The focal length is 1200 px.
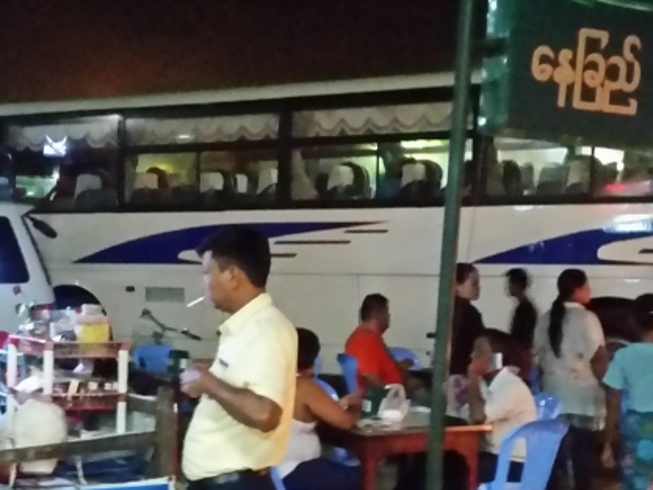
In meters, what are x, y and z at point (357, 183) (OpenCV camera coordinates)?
(0.29, -0.57, 11.25)

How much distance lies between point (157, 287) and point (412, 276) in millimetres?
2849

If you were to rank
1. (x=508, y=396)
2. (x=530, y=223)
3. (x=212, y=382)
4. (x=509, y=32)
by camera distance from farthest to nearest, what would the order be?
(x=530, y=223) > (x=508, y=396) > (x=509, y=32) > (x=212, y=382)

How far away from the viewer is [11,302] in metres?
9.79

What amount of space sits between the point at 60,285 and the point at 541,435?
757 cm

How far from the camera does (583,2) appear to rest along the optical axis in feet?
20.2

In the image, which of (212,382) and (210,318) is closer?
(212,382)

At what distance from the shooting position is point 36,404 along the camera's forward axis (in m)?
4.13

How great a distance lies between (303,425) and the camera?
6.60m

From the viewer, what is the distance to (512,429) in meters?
6.69

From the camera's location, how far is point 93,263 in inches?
503

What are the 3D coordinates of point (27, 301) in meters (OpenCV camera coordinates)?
(-2.44, 0.46, 9.71)

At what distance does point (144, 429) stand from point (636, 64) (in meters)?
3.45

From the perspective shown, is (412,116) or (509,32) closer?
(509,32)

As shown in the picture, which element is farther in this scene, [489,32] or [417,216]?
[417,216]

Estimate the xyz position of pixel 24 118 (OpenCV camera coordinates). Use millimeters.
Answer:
(-3359, -1407, 13359)

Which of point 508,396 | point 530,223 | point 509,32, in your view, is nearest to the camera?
point 509,32

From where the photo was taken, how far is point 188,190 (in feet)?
40.0

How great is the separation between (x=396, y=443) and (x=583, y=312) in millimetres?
2978

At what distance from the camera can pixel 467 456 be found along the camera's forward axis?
270 inches

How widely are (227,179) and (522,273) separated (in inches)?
129

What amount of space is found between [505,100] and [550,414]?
2.44 meters

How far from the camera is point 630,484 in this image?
6067 mm
